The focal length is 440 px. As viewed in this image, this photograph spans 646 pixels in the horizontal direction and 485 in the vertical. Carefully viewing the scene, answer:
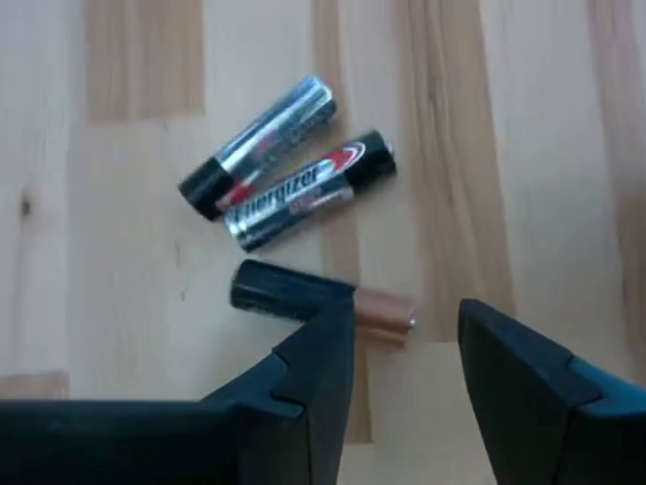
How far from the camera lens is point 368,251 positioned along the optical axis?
0.126m

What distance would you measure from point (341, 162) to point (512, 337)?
0.063 m

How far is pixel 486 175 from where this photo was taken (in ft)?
0.409

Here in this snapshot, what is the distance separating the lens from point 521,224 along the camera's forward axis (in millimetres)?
122

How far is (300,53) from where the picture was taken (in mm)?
136

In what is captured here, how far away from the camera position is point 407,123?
0.424 feet

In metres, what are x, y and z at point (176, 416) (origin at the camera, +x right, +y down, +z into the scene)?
(-0.012, 0.014, 0.036)

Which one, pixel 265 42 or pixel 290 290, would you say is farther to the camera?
pixel 265 42

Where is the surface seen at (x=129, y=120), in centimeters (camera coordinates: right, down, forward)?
(-5.8, -3.7, 14.0)

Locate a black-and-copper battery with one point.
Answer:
(322,297)

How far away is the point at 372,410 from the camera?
0.397ft

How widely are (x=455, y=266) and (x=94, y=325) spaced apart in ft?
0.349

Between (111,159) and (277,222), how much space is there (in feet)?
0.194

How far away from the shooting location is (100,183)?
0.454ft

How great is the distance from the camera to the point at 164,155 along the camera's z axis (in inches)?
5.40

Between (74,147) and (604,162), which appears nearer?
(604,162)

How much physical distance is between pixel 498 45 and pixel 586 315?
3.34 inches
